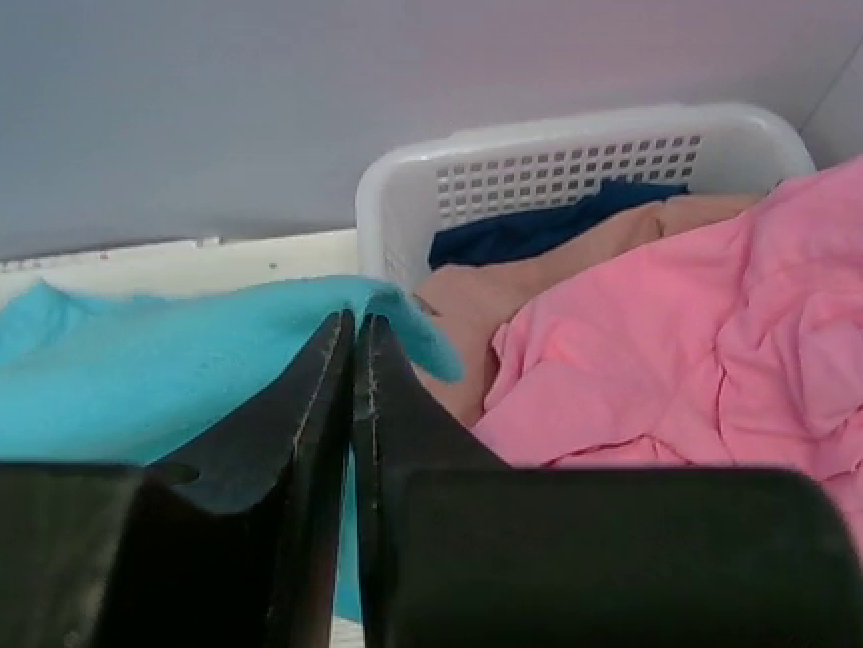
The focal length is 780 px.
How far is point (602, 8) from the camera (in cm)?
40.0
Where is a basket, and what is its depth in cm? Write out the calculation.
Pixel: (421, 190)
Edges: (357, 231), (776, 116)
Size in pixels = sqrt((776 - 357)**2 + (231 - 116)**2) = 434 px
Real size ~ 25.9 cm
Distance from the camera = focal length * real size / size in pixels = 780 * 25.9 / 434 = 46.5 cm
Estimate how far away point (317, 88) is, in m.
0.438
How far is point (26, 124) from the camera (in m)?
0.441
